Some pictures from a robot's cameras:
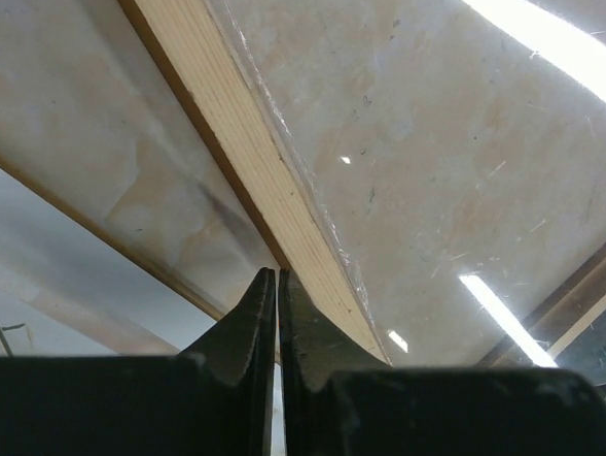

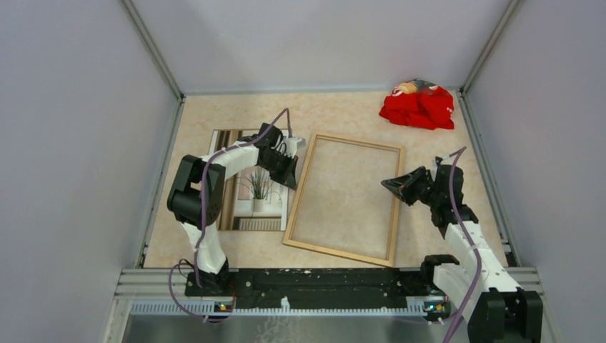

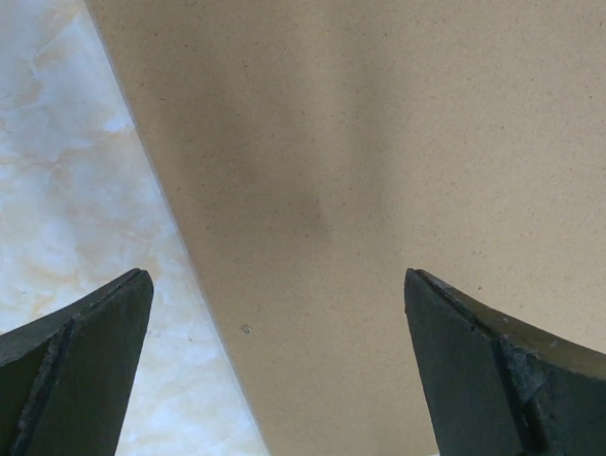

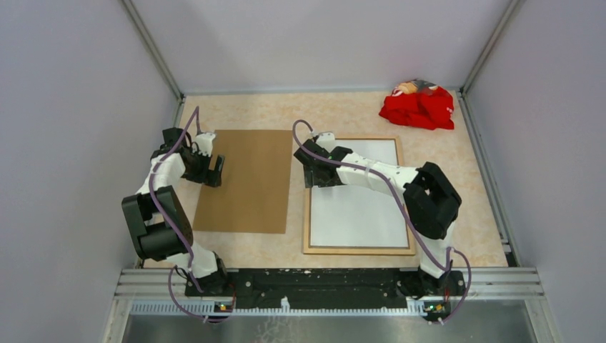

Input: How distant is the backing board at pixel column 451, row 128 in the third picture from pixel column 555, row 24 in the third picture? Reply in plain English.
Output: Approximately 5.2 cm.
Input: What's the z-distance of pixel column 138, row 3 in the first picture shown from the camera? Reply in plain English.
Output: It's about 10.6 cm away.
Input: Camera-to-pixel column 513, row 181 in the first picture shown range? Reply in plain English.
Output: I'd say 22.9 cm.
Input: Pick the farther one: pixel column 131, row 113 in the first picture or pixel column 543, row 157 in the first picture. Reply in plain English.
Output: Pixel column 543, row 157 in the first picture is farther.
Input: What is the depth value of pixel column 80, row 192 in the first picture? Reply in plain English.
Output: I'd say 12.3 cm.
